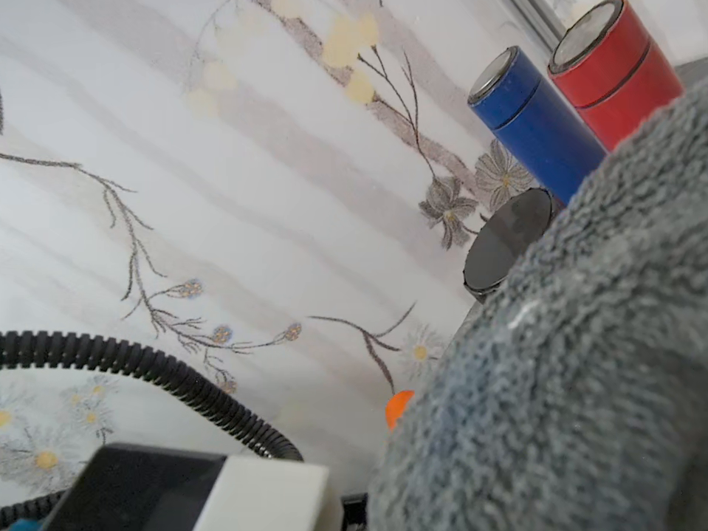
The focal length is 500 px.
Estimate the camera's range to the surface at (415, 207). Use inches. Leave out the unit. 29.0
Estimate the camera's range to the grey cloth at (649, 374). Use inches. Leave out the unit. 1.8
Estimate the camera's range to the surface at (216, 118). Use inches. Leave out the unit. 26.5
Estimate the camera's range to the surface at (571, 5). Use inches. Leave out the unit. 26.9
